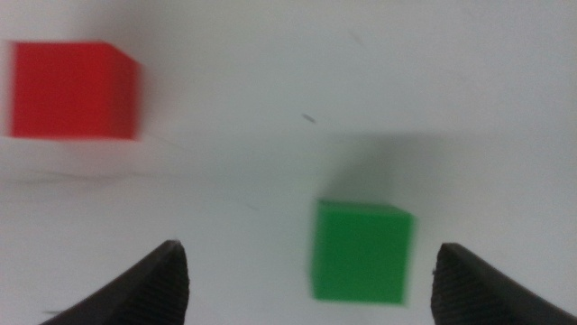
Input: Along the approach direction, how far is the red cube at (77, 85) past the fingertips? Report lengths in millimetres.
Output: 93
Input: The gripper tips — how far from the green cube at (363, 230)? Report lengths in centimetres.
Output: 10.4
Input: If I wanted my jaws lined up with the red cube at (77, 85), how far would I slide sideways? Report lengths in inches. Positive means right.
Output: -4.2
